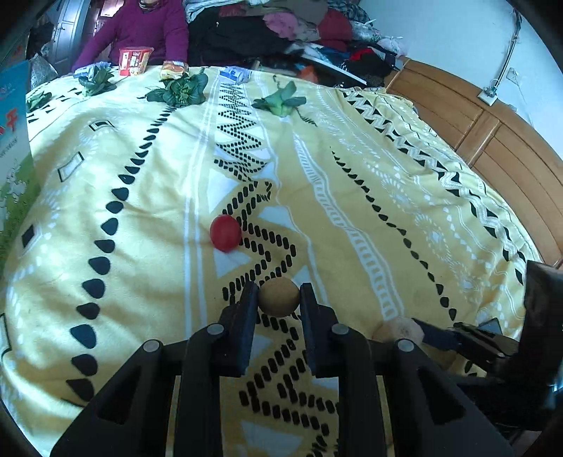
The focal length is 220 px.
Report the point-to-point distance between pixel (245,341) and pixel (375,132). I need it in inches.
28.0 inches
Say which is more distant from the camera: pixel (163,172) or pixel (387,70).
pixel (387,70)
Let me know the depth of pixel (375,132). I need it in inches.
23.4 inches
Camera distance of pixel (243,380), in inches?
4.1 inches
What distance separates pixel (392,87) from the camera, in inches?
36.7 inches
